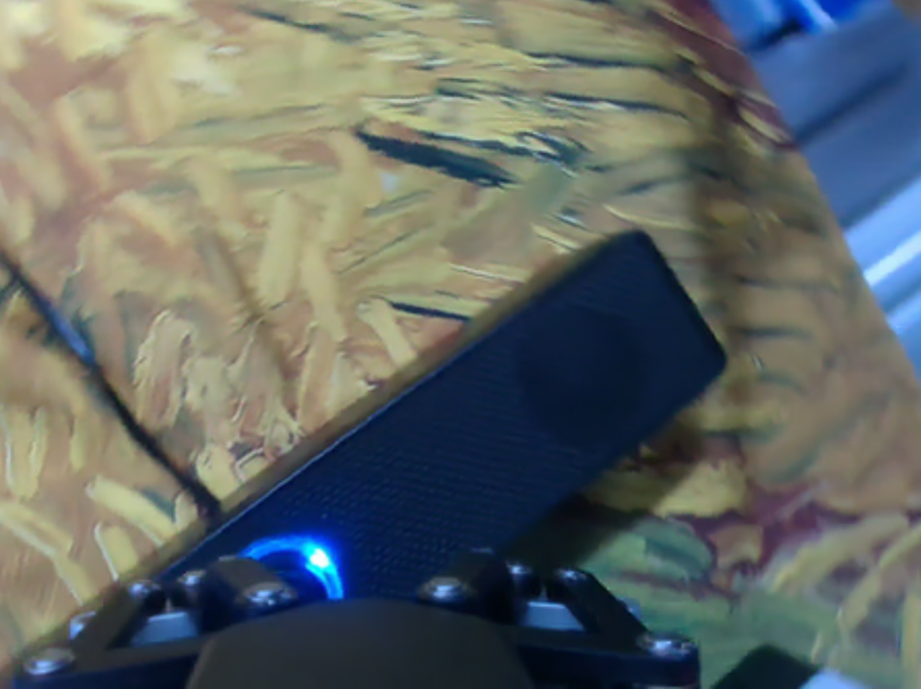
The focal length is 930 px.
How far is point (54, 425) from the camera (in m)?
0.317
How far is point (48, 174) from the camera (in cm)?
32.2
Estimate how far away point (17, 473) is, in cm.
31.5
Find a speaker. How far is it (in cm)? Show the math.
Position in the image: (453, 461)
Endpoints: (393, 387), (504, 543)
Apparent size = sqrt((504 - 393)^2 + (543 - 387)^2) = 191 px
True size ≈ 5.9 cm
Depth = focal length * true size / apparent size = 930 * 5.9 / 191 = 28.7 cm
